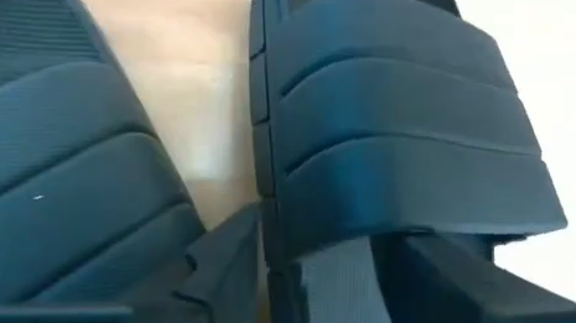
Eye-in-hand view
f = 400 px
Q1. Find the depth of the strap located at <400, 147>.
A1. Around 9.3 cm.

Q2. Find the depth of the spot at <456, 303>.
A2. Around 6.5 cm.

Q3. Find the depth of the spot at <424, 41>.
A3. Around 11.1 cm.

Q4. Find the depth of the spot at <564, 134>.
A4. Around 21.1 cm.

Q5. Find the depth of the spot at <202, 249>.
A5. Around 7.6 cm.

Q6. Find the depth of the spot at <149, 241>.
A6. Around 9.5 cm.

